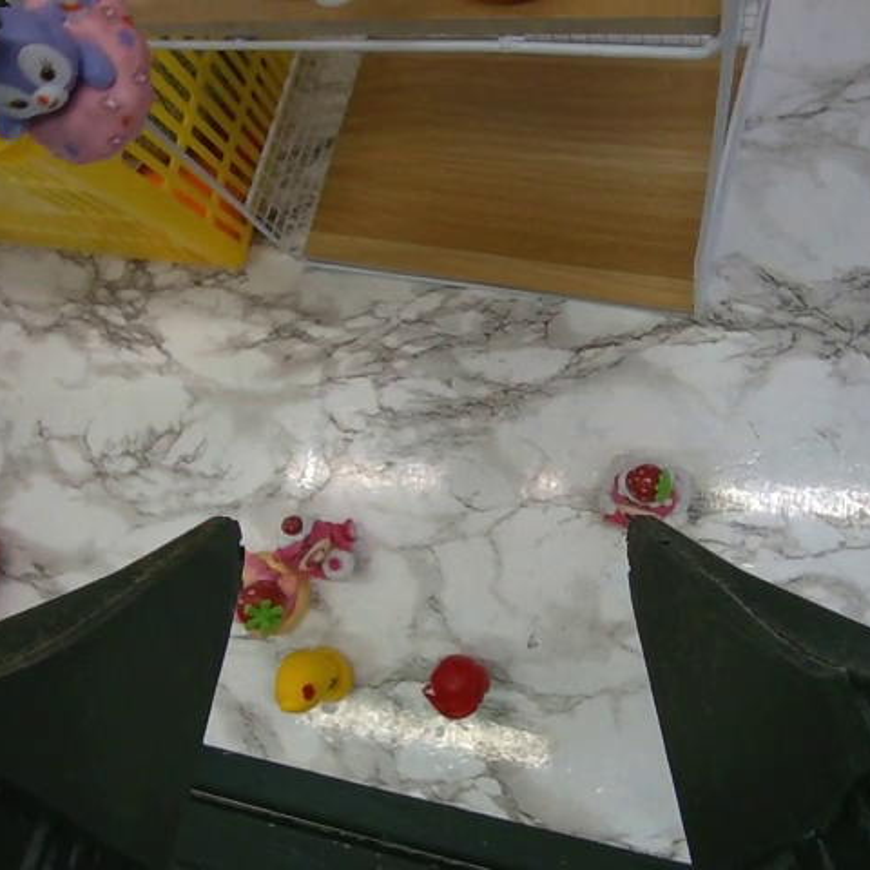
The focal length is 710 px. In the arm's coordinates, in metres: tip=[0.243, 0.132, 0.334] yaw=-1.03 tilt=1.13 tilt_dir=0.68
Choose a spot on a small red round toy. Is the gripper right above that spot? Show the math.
Small red round toy: at (461, 680)
Going straight down, the gripper lands at: (599, 582)
Error right in the image ~ -0.078 m
Error up in the image ~ -0.056 m
Image right, in the arm's axes = (cos(yaw), sin(yaw)) = (cos(-1.03), sin(-1.03)) = (0.515, -0.857)
Image up, in the arm's axes = (-sin(yaw), cos(yaw)) = (0.857, 0.515)
Move = error right * image right + error up * image up = -0.078 * (0.515, -0.857) + (-0.056) * (0.857, 0.515) = (-0.088, 0.038) m
Goal = tip + move = (0.243, 0.132) + (-0.088, 0.038) = (0.155, 0.170) m
Distance to move = sqrt((-0.088)**2 + 0.038**2) = 0.096 m
Lined up (within 0.02 m)? 0.096 >= 0.02, so no
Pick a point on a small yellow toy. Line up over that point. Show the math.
Small yellow toy: at (312, 678)
Going straight down, the gripper lands at: (599, 582)
Error right in the image ~ -0.173 m
Error up in the image ~ -0.056 m
Image right, in the arm's axes = (cos(yaw), sin(yaw)) = (cos(-1.03), sin(-1.03)) = (0.515, -0.857)
Image up, in the arm's axes = (-sin(yaw), cos(yaw)) = (0.857, 0.515)
Move = error right * image right + error up * image up = -0.173 * (0.515, -0.857) + (-0.056) * (0.857, 0.515) = (-0.137, 0.119) m
Goal = tip + move = (0.243, 0.132) + (-0.137, 0.119) = (0.106, 0.251) m
Distance to move = sqrt((-0.137)**2 + 0.119**2) = 0.181 m
Lined up before the move (within 0.02 m)? 0.181 >= 0.02, so no
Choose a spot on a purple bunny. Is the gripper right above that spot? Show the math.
Purple bunny: at (26, 71)
Going straight down, the gripper lands at: (599, 582)
Error right in the image ~ -0.127 m
Error up in the image ~ 0.144 m
Image right, in the arm's axes = (cos(yaw), sin(yaw)) = (cos(-1.03), sin(-1.03)) = (0.515, -0.857)
Image up, in the arm's axes = (-sin(yaw), cos(yaw)) = (0.857, 0.515)
Move = error right * image right + error up * image up = -0.127 * (0.515, -0.857) + 0.144 * (0.857, 0.515) = (0.058, 0.183) m
Goal = tip + move = (0.243, 0.132) + (0.058, 0.183) = (0.301, 0.315) m
Distance to move = sqrt(0.058**2 + 0.183**2) = 0.192 m
Lined up (within 0.02 m)? 0.192 >= 0.02, so no
